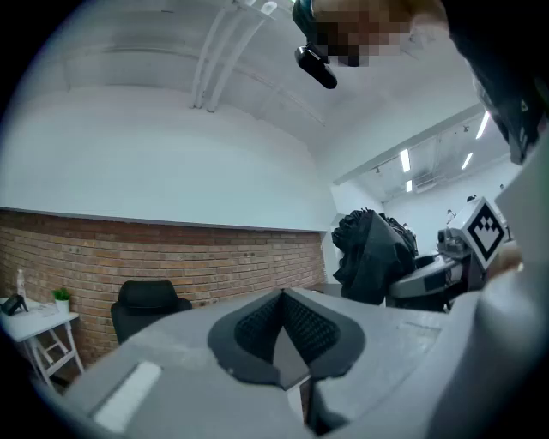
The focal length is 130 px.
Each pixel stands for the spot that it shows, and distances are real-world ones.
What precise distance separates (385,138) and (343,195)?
978mm

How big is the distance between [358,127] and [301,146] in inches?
36.37

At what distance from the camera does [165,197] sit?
0.692 metres

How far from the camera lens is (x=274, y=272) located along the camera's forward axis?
1.166 m

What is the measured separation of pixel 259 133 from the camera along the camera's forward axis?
142.7 cm

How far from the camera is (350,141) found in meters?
1.546

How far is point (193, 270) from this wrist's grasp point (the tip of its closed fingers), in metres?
0.955

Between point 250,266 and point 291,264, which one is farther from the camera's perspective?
point 291,264

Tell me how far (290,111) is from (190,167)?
5.463 ft

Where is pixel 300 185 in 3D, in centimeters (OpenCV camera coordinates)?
(30.4, -44.3, 155.8)

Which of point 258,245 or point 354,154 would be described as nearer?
point 258,245

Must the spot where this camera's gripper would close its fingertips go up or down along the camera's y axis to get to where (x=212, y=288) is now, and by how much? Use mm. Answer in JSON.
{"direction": "down", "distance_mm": 441}

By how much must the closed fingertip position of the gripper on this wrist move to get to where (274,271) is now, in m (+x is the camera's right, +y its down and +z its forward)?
(-0.019, 0.419, 1.059)

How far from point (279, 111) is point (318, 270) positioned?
2.272m

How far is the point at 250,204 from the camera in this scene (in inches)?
41.83

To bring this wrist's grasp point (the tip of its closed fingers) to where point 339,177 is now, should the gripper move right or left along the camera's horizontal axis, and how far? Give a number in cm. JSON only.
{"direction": "right", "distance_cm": 86.7}

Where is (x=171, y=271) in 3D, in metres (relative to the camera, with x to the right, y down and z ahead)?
(-0.708, 0.342, 0.709)

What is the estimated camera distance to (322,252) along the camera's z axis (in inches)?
64.24

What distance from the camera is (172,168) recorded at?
0.756 metres

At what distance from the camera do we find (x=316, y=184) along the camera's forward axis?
1.787 meters

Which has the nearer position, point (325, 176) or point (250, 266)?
point (250, 266)

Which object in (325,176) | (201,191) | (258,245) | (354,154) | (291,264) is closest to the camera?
(201,191)

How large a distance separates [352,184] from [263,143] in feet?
8.084

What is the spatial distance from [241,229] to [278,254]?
436mm

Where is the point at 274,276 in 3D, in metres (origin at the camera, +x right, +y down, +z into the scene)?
(-0.011, 0.517, 1.152)

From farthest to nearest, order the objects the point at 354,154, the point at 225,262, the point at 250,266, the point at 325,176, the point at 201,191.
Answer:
the point at 325,176 → the point at 354,154 → the point at 250,266 → the point at 225,262 → the point at 201,191

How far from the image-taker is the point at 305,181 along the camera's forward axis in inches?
65.24
